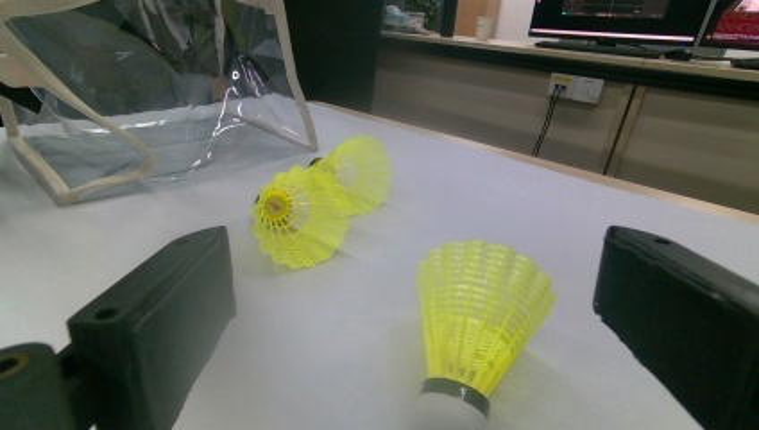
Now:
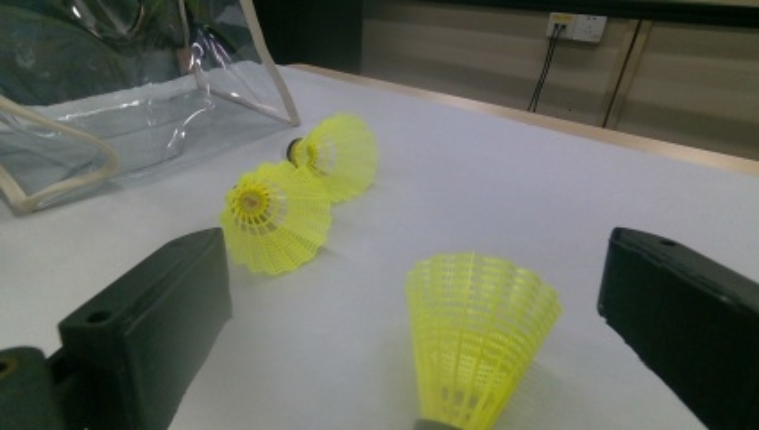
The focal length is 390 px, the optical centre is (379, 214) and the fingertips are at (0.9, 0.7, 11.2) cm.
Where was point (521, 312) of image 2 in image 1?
[520, 292]
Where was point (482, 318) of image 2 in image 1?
[486, 294]
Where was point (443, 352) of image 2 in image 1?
[450, 322]
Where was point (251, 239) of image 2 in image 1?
[274, 237]
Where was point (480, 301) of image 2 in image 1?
[485, 281]
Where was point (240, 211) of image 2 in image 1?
[265, 213]
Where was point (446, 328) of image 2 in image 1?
[454, 303]
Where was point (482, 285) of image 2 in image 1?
[487, 267]
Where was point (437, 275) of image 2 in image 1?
[447, 259]
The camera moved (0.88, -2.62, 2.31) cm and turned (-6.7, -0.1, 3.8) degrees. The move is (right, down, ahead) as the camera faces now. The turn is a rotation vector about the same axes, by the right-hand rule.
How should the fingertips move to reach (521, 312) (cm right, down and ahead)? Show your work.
Same point in image 1: (520, 292)
Lens distortion: small
Corrected for the turn = (520, 292) rotated by (6.7, 0.1, -3.8) degrees = (522, 236)
Parallax in y = 236 - 312 = -76 px
Pixels from centre = 236 - 214 = 22 px
Depth = (focal length * move down - pixels from centre * move ahead) / parallax = (390 * (-2.62) - 22 * 2.31) / (-76) = (-1021.8 - 50.82) / (-76) = -1072.62 / (-76) = 14.1 cm
Right of the camera = (x - centre x) * depth / focal length = (521 - 379) * 14.1 / 390 = 5.1 cm
Down from the camera = (y - centre y) * depth / focal length = (312 - 214) * 14.1 / 390 = 3.5 cm
From the fingertips = (right, down, depth) - fingertips = (5.1, 3.5, 14.1) - (0.9, 0.7, 11.2) = (4.2, 2.8, 2.9) cm
Between the fingers? no
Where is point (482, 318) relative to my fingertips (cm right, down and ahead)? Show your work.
Same point in image 1: (486, 294)
Lens distortion: small
Corrected for the turn = (486, 294) rotated by (6.7, 0.1, -3.8) degrees = (489, 240)
Parallax in y = 240 - 318 = -78 px
Pixels from centre = 240 - 214 = 26 px
Depth = (focal length * move down - pixels from centre * move ahead) / parallax = (390 * (-2.62) - 26 * 2.31) / (-78) = (-1021.8 - 60.06) / (-78) = -1081.86 / (-78) = 13.9 cm
Right of the camera = (x - centre x) * depth / focal length = (482 - 379) * 13.9 / 390 = 3.7 cm
Down from the camera = (y - centre y) * depth / focal length = (318 - 214) * 13.9 / 390 = 3.7 cm
From the fingertips = (right, down, depth) - fingertips = (3.7, 3.7, 13.9) - (0.9, 0.7, 11.2) = (2.8, 3.0, 2.7) cm
Between the fingers? no
